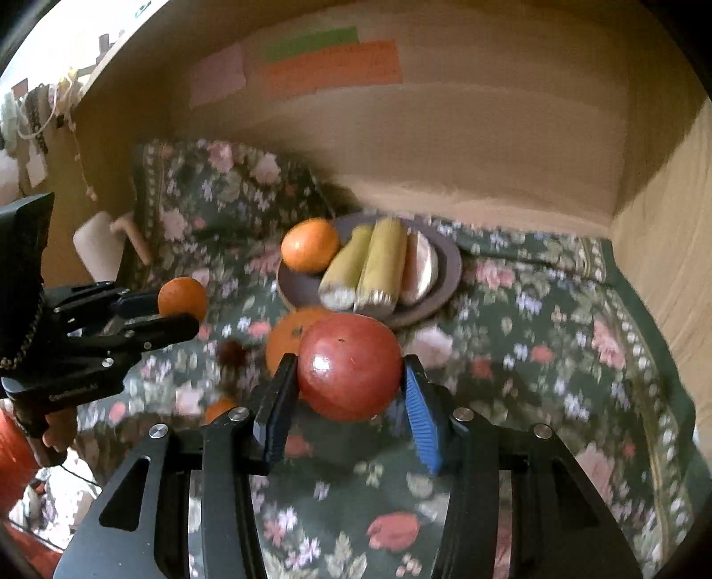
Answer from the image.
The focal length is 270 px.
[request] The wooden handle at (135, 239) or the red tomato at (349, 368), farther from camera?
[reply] The wooden handle, it's more distant.
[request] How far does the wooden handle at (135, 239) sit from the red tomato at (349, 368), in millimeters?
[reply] Approximately 403 mm.
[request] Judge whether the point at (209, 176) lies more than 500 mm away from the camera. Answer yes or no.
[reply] No.
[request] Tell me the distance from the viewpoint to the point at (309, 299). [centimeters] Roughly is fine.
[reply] About 26 cm from the camera.
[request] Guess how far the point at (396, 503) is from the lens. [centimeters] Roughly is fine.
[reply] About 12 cm.
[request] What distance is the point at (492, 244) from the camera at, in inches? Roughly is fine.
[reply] Roughly 12 in.
